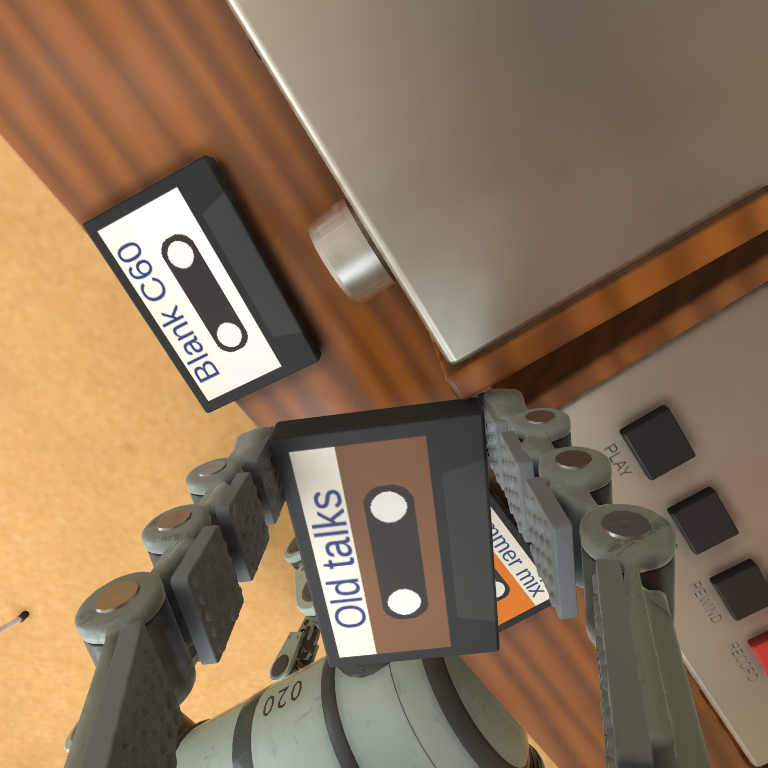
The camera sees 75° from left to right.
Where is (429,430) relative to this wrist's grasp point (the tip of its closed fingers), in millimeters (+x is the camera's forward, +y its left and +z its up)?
(-1, -14, 10)

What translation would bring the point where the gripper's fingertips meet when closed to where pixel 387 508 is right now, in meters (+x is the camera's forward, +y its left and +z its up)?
(0.010, -0.002, -0.015)

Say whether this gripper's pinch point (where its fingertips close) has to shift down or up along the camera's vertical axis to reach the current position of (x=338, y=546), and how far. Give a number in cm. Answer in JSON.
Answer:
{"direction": "down", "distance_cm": 2.9}

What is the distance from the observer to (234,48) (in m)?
0.203

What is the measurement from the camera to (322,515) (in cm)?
15.8

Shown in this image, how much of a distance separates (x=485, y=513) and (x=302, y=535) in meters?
0.059

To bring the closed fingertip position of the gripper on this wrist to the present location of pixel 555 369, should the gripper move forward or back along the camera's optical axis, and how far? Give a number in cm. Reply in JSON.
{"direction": "forward", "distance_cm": 5.1}

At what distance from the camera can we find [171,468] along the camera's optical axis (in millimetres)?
1131

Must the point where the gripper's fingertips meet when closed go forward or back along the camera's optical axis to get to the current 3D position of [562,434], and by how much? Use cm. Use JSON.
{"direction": "back", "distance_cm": 2.2}

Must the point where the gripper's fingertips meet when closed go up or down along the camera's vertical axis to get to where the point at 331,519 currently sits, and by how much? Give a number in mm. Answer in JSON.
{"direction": "down", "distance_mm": 19}

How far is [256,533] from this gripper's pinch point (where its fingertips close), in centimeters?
4.0

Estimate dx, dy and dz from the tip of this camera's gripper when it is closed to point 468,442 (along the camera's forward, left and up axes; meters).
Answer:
(0.000, -0.026, 0.007)

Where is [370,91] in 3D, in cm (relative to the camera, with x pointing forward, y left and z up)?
(12.2, 0.3, 7.2)

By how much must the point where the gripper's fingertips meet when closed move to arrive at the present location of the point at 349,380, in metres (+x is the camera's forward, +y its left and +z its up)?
(0.105, 0.017, 0.026)

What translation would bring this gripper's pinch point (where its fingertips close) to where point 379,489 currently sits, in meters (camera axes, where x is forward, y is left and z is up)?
(0.007, 0.000, -0.009)

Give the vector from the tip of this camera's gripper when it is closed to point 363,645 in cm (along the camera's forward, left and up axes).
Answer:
(3.4, 0.7, -7.1)

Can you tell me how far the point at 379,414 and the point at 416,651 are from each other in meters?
0.095

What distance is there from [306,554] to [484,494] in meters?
0.062

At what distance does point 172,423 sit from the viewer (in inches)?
43.01

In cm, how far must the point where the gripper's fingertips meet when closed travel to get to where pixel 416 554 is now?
3.8
